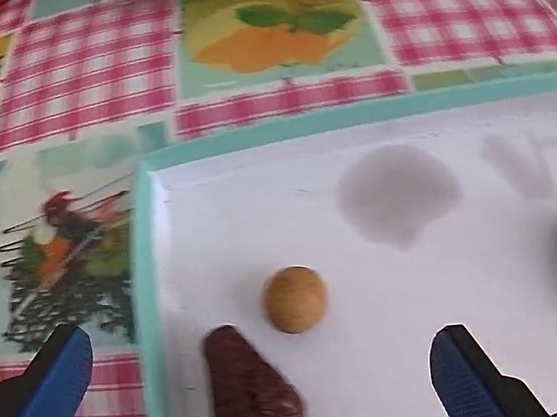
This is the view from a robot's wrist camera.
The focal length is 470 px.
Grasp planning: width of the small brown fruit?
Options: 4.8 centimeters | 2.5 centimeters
2.5 centimeters
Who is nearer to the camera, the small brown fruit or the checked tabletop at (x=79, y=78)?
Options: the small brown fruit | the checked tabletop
the small brown fruit
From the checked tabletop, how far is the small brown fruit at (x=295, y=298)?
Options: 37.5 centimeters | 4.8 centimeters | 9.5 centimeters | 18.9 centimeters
18.9 centimeters
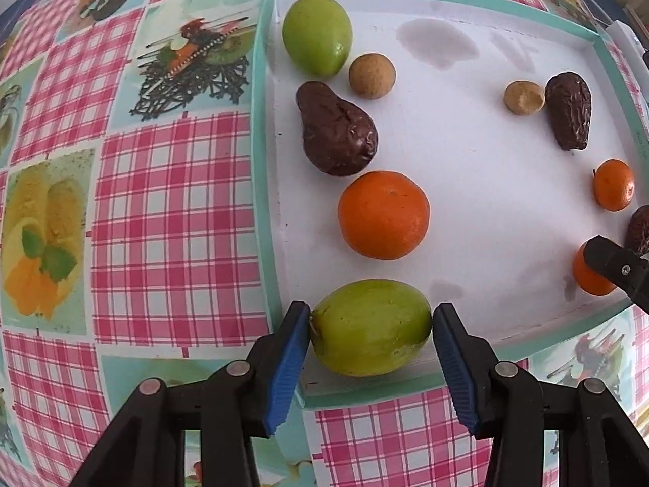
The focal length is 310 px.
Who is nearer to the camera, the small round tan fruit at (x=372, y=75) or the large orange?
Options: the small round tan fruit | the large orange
the large orange
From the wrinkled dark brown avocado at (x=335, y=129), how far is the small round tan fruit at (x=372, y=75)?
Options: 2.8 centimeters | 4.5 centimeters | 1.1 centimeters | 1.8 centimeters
4.5 centimeters
